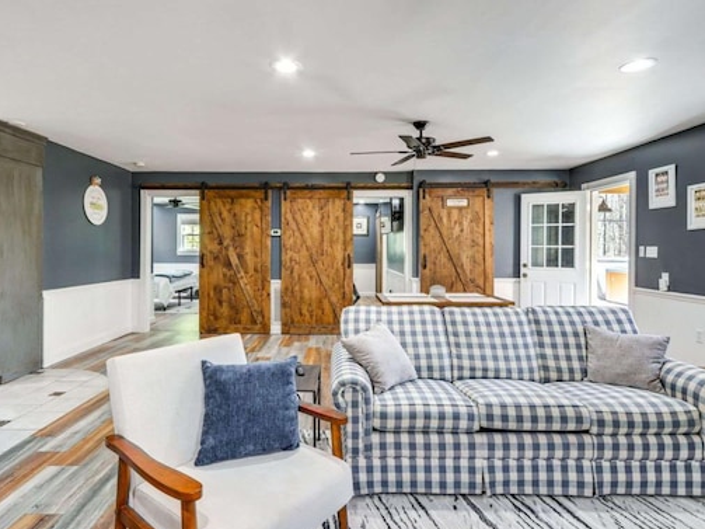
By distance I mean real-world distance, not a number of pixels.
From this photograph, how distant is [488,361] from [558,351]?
46 centimetres

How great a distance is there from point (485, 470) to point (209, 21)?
8.68 ft

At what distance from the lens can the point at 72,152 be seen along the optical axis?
4.89 metres

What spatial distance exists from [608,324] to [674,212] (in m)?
2.34

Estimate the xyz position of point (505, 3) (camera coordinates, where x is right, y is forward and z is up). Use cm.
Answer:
(71, 196, 122)

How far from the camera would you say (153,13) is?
6.71 feet

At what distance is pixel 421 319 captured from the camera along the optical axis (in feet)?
9.41

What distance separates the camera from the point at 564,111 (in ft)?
11.6

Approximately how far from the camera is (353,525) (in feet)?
6.45

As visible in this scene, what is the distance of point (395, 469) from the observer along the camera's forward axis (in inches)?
85.2

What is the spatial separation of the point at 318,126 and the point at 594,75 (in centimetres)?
224

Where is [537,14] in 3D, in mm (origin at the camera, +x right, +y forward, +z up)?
(905, 2048, 1221)

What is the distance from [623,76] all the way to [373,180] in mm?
3680

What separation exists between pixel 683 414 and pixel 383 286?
267 inches

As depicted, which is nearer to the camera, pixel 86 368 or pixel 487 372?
pixel 487 372

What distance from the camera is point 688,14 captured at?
6.65 feet

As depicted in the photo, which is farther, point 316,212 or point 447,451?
point 316,212

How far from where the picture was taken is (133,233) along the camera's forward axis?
6.29 m

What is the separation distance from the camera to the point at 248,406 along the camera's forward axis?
5.63ft

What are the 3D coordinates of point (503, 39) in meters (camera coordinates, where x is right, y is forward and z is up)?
(0.83, 2.31, 1.23)

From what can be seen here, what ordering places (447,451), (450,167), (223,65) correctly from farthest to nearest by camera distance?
1. (450,167)
2. (223,65)
3. (447,451)

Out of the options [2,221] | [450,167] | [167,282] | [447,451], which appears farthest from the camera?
[167,282]
